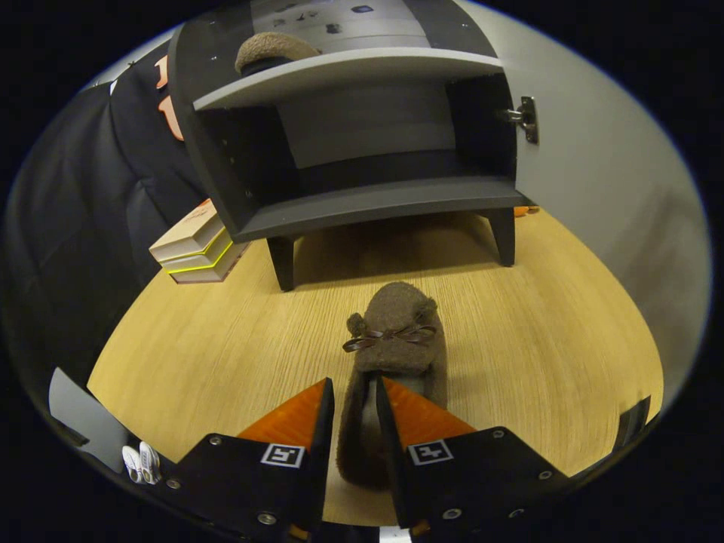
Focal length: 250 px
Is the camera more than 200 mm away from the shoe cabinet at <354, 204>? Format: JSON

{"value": true}

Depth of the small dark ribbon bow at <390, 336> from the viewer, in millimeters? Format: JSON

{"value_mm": 159}

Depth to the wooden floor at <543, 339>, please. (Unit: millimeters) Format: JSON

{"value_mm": 195}

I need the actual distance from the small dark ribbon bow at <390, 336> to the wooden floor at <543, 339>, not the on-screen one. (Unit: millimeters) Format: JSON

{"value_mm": 175}

